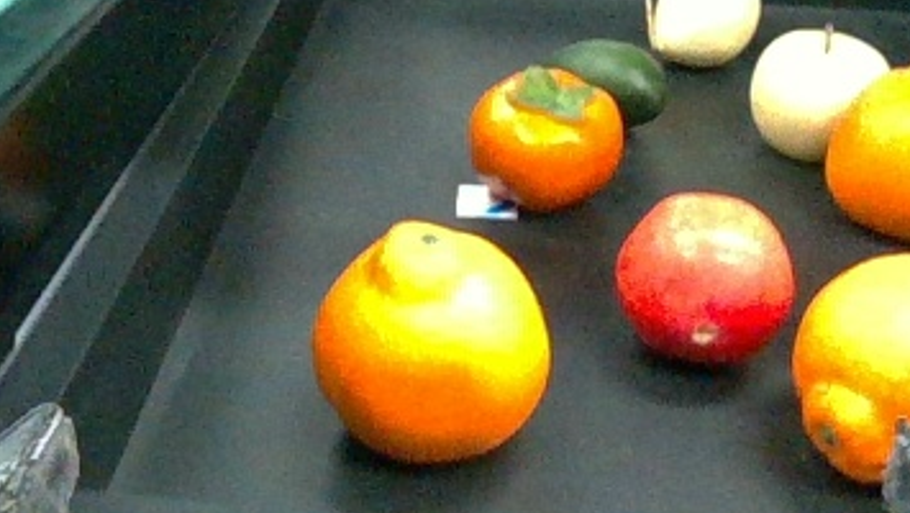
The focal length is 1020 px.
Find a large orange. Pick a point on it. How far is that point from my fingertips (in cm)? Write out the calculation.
Where the fingertips would meet: pixel (477, 448), depth ≈ 10.2 cm
Large orange: pixel (434, 339), depth ≈ 38.3 cm
Ahead = object depth - fingertip depth = 38.3 - 10.2 = 28.1 cm
Right of the fingertips ≈ 0.8 cm
Down from the fingertips ≈ 1.8 cm
Distance = √(ahead² + right² + down²) = √(28.1² + 0.8² + 1.8²) = 28.2 cm
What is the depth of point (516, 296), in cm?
40.7
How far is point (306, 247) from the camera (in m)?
0.561
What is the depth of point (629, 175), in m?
0.655
